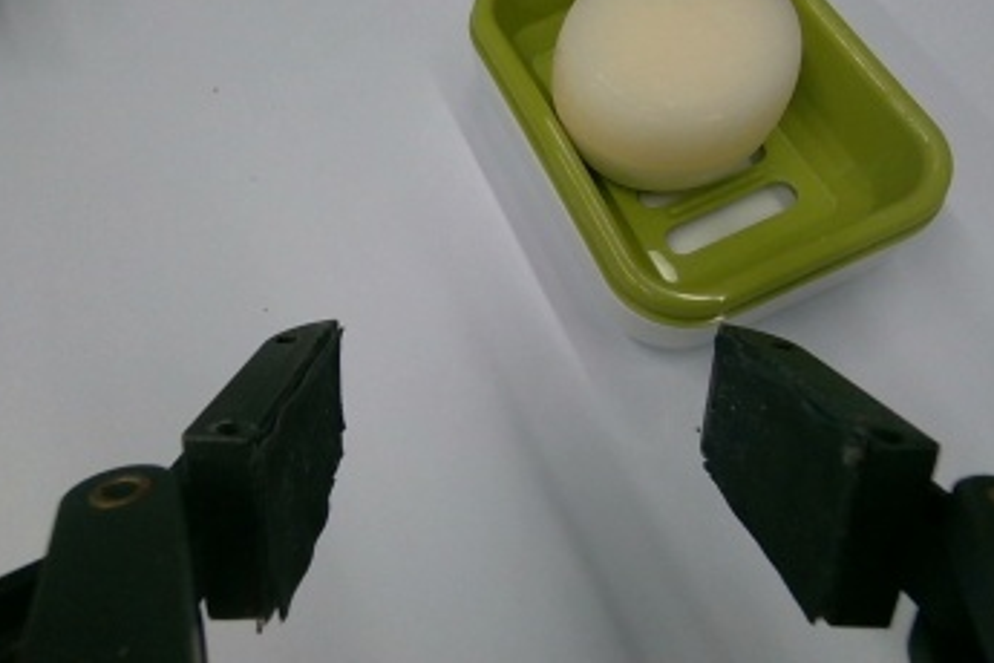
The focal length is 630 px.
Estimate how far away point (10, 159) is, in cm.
24.0
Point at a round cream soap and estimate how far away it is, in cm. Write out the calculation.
Pixel: (678, 53)
Edge pixels: (554, 80), (793, 80)
Apparent size = 793 − 554 = 239 px
Actual size ≈ 6.2 cm
Depth = focal length × actual size ÷ apparent size = 630 × 6.2 ÷ 239 = 16.3 cm
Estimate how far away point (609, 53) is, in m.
0.169
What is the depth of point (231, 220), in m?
0.218
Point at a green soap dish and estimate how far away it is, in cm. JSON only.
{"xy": [839, 188], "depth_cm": 18.2}
